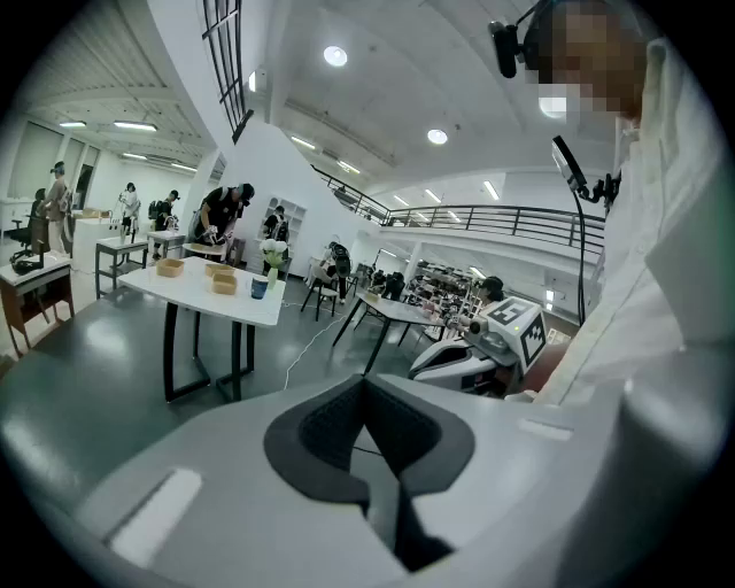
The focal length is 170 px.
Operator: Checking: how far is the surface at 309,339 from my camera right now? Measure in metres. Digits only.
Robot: 2.102
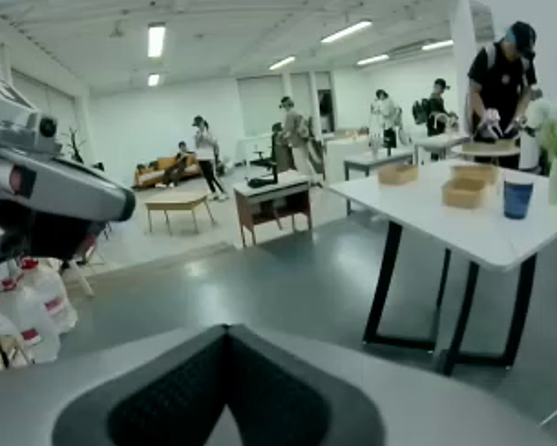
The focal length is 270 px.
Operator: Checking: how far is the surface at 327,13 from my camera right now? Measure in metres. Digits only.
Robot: 3.619
